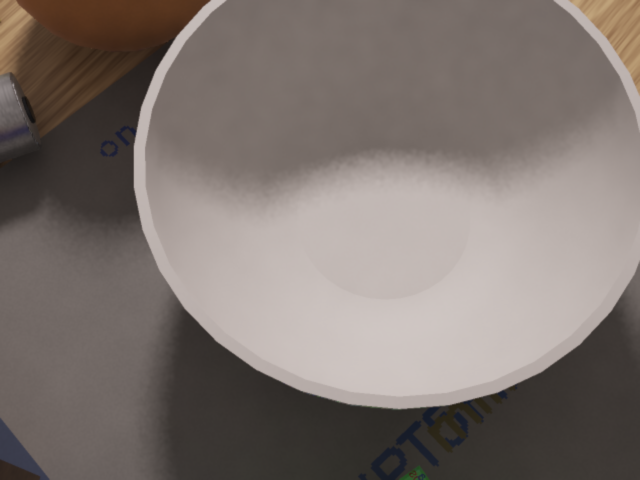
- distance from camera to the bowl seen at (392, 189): 298 mm
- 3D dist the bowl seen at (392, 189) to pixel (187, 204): 68 mm
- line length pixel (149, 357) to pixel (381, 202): 87 mm
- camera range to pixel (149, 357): 283 mm
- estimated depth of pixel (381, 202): 297 mm
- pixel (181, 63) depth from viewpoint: 265 mm
